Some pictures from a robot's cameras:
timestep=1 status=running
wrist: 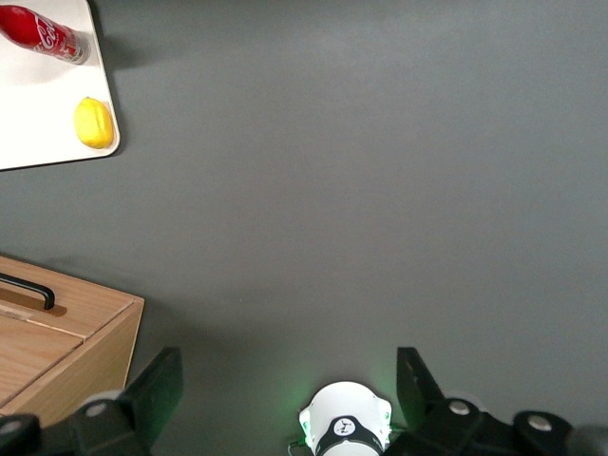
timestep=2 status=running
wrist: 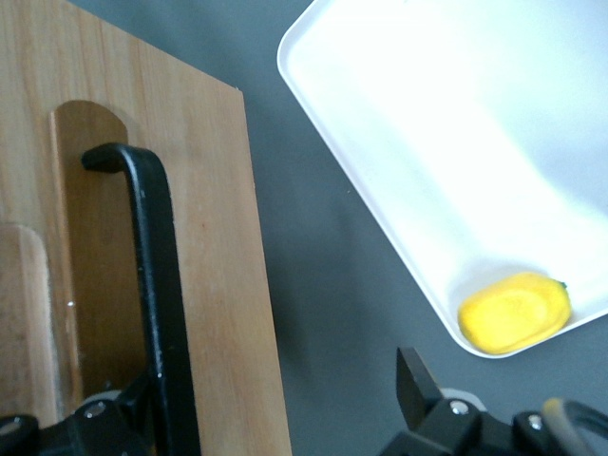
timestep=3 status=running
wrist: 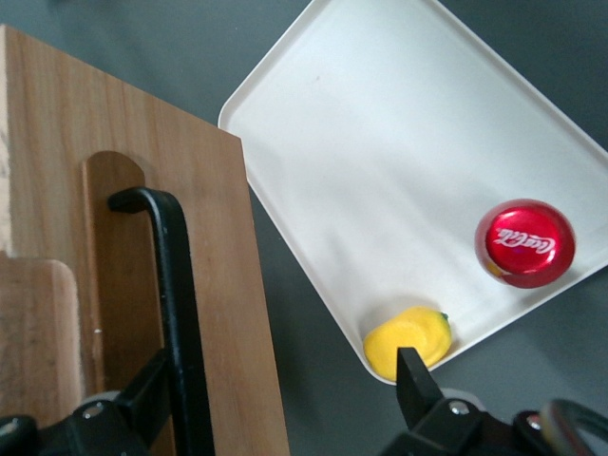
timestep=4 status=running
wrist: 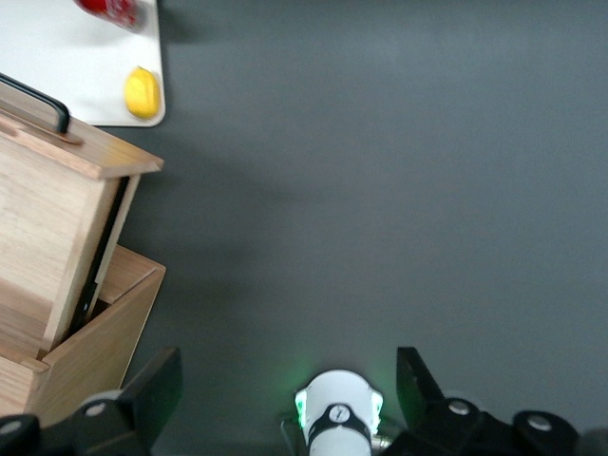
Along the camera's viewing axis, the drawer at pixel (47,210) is 433 millimetres out.
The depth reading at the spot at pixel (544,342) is 755 millimetres.
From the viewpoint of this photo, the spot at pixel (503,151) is 652 millimetres away.
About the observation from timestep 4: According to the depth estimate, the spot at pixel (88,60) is 630 millimetres from the camera.
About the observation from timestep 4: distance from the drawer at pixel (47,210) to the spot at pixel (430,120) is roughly 590 millimetres
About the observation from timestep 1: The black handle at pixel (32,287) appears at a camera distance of 590 millimetres.
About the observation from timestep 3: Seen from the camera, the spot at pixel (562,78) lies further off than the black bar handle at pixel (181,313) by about 168 millimetres.
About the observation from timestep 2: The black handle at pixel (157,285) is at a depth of 120 millimetres.
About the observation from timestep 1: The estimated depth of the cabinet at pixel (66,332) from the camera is 548 millimetres.
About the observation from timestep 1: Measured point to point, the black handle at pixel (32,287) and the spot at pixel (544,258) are 907 millimetres apart.
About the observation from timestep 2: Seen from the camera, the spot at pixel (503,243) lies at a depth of 307 millimetres.
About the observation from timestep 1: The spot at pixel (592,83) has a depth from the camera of 624 millimetres.
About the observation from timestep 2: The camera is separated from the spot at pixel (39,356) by 124 millimetres.
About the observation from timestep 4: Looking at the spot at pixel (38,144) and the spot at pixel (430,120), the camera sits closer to the spot at pixel (38,144).
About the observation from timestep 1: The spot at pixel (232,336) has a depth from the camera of 723 millimetres.
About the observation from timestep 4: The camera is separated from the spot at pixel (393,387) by 796 millimetres.
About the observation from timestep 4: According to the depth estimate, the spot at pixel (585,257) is 702 millimetres from the camera.
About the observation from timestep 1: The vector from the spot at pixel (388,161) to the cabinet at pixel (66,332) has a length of 586 millimetres.
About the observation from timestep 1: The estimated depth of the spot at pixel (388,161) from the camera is 651 millimetres.
